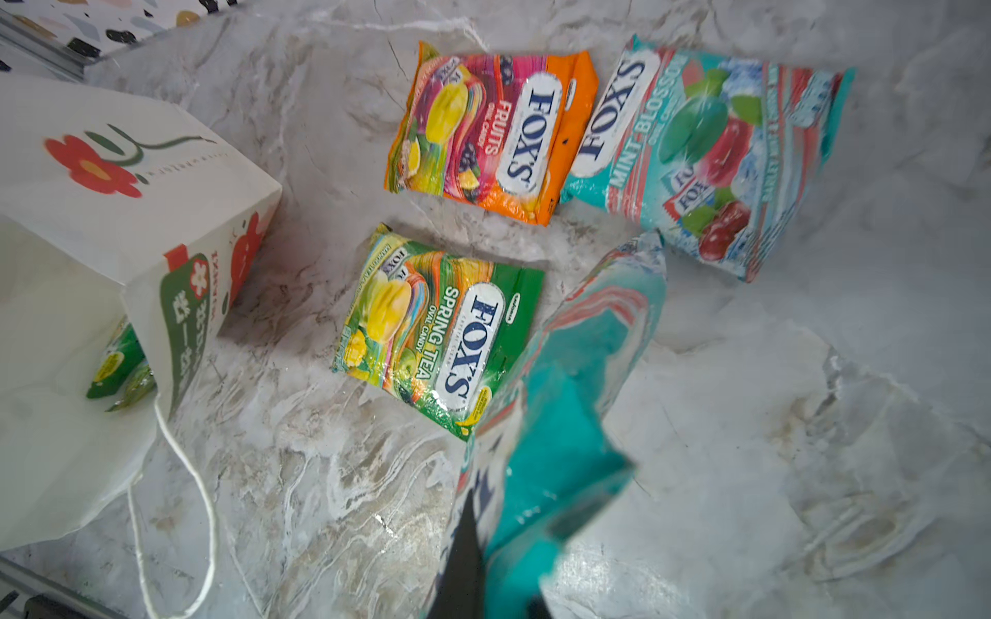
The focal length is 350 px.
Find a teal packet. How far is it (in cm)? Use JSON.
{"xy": [710, 136], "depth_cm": 21.7}
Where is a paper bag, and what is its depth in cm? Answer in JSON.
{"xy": [136, 205], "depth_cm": 20.2}
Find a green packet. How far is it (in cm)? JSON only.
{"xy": [435, 331], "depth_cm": 27.8}
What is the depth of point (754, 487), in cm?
21.8
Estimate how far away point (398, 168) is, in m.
0.308
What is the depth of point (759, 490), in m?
0.217
